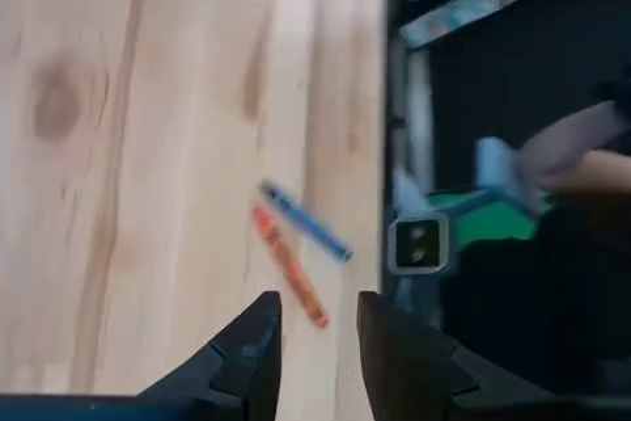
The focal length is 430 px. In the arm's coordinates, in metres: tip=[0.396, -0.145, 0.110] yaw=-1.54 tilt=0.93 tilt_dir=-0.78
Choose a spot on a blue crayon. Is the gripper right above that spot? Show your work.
Blue crayon: at (280, 201)
Where the gripper would land: (126, 325)
Gap right in the picture ≈ 0.090 m
Gap up in the picture ≈ 0.079 m
Picture right, in the arm's axes = (cos(yaw), sin(yaw)) = (cos(-1.54), sin(-1.54)) = (0.031, -1.000)
Picture up, in the arm's axes = (-sin(yaw), cos(yaw)) = (1.000, 0.031)
Move = gap right × picture right + gap up × picture up = 0.090 × (0.031, -1.000) + 0.079 × (1.000, 0.031) = (0.082, -0.088) m
New position = tip + move = (0.396, -0.145) + (0.082, -0.088) = (0.478, -0.233) m
Distance to move = √(0.082² + (-0.088)²) = 0.120 m
Lined up (within 0.02 m)? 0.120 ≥ 0.02, so no
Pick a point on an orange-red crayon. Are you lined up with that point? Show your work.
Orange-red crayon: at (263, 220)
Where the gripper would land: (126, 325)
Gap right in the picture ≈ 0.078 m
Gap up in the picture ≈ 0.064 m
Picture right, in the arm's axes = (cos(yaw), sin(yaw)) = (cos(-1.54), sin(-1.54)) = (0.031, -1.000)
Picture up, in the arm's axes = (-sin(yaw), cos(yaw)) = (1.000, 0.031)
Move = gap right × picture right + gap up × picture up = 0.078 × (0.031, -1.000) + 0.064 × (1.000, 0.031) = (0.066, -0.076) m
New position = tip + move = (0.396, -0.145) + (0.066, -0.076) = (0.462, -0.221) m
Distance to move = √(0.066² + (-0.076)²) = 0.101 m
Lined up (within 0.02 m)? 0.101 ≥ 0.02, so no
